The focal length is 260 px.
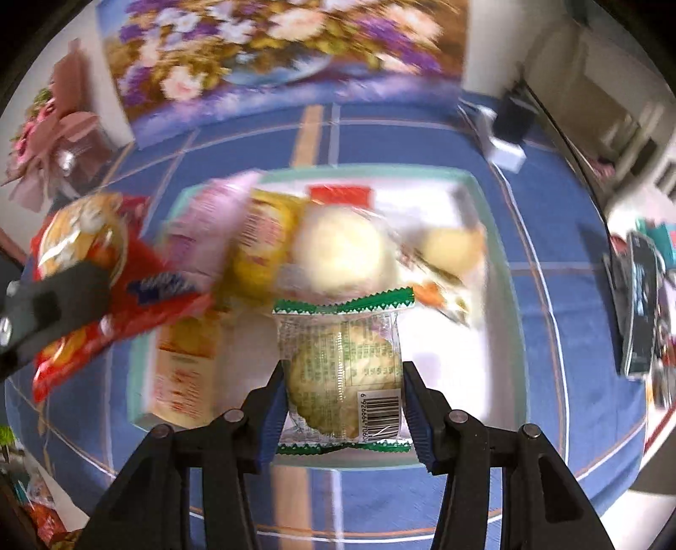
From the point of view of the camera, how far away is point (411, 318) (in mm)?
186

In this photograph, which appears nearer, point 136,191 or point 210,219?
point 210,219

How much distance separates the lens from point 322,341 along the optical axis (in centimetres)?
10.8

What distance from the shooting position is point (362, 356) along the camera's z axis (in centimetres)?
10.6

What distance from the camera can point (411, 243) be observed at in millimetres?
186

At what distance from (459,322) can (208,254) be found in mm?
175

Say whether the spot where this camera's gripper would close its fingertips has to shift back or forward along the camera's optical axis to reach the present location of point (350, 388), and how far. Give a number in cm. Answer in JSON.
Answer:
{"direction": "back", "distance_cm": 2.7}

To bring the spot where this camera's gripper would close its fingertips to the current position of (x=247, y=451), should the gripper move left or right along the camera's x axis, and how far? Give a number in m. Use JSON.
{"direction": "left", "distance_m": 0.029}

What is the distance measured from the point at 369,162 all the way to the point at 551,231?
0.727 feet

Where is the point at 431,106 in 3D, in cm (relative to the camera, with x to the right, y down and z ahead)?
(14.1, -30.0, 31.2)

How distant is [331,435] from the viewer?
10.0cm

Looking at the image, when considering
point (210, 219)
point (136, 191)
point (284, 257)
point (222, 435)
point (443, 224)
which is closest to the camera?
point (222, 435)

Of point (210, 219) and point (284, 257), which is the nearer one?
point (210, 219)

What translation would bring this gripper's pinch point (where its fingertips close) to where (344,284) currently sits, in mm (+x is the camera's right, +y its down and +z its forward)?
(0, -44, 17)

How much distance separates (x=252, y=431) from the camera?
0.071 m

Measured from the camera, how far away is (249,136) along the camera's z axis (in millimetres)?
299

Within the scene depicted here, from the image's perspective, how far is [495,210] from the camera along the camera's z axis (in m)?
0.226

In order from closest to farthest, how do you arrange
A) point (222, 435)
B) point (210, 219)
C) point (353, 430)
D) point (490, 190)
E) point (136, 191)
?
1. point (222, 435)
2. point (353, 430)
3. point (210, 219)
4. point (490, 190)
5. point (136, 191)

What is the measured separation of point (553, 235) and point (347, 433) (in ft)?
0.950

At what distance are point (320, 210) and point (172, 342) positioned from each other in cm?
13.5

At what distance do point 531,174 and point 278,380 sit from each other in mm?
373

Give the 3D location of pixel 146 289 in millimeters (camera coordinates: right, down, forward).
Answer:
(-58, -2, 62)

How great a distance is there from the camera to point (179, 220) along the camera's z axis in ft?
0.443

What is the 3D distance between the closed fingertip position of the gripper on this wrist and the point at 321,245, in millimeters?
68

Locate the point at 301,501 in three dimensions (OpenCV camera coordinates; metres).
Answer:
(-0.029, 0.144, 0.140)

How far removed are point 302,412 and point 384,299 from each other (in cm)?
6.1

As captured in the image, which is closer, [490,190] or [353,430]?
[353,430]
